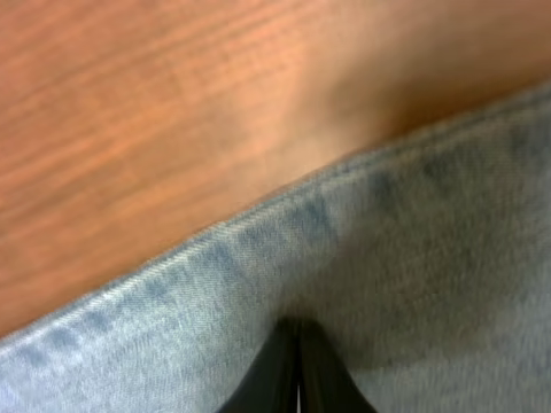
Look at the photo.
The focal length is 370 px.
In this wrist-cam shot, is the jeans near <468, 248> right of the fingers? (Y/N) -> Y.
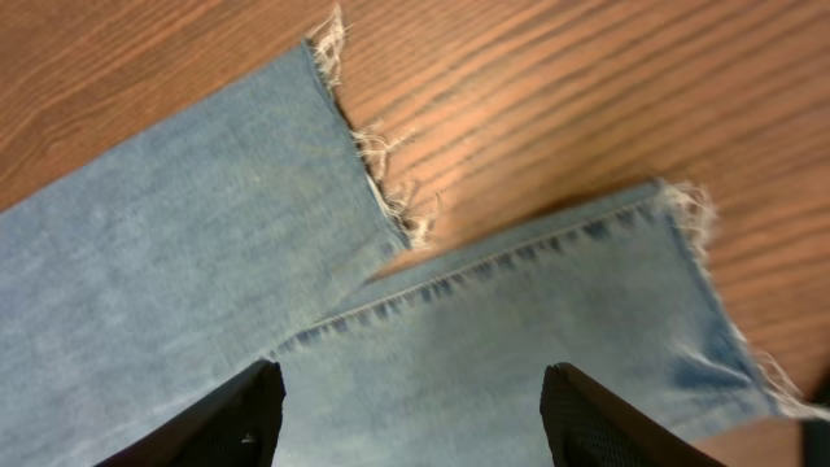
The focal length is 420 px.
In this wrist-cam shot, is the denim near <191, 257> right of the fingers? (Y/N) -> N.
